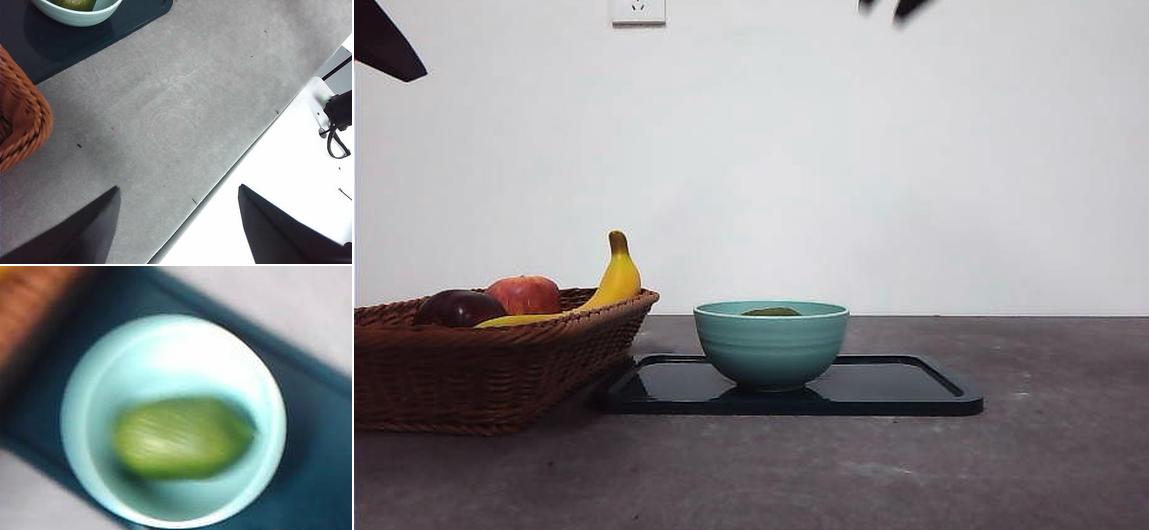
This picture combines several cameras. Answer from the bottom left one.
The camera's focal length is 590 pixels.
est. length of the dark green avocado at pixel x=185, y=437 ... 8.3 centimetres
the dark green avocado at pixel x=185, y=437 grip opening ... 4.7 centimetres
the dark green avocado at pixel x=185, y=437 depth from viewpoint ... 33.8 centimetres
